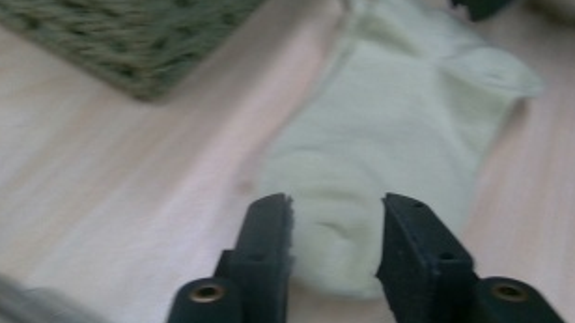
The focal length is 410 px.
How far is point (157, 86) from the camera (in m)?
0.160
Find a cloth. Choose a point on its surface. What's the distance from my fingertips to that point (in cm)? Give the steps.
Where the fingertips would meet: at (331, 228), depth ≈ 11.4 cm
Cloth: at (391, 131), depth ≈ 17.5 cm
Ahead = object depth - fingertip depth = 17.5 - 11.4 = 6.1 cm
Right of the fingertips ≈ 3.1 cm
Down from the fingertips ≈ -3.8 cm
Distance = √(ahead² + right² + down²) = √(6.1² + 3.1² + (-3.8)²) = 7.8 cm
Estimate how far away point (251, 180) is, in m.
0.156
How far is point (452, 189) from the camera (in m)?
0.168
